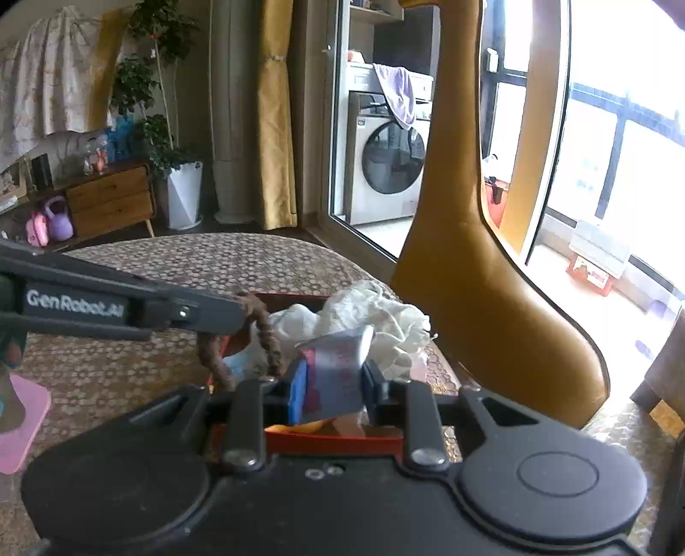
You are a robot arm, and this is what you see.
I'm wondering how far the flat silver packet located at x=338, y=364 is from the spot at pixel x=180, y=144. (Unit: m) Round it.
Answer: ~1.9 m
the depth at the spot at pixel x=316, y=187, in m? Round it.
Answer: ~1.6 m
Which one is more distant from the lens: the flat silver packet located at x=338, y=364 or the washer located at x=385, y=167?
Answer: the washer
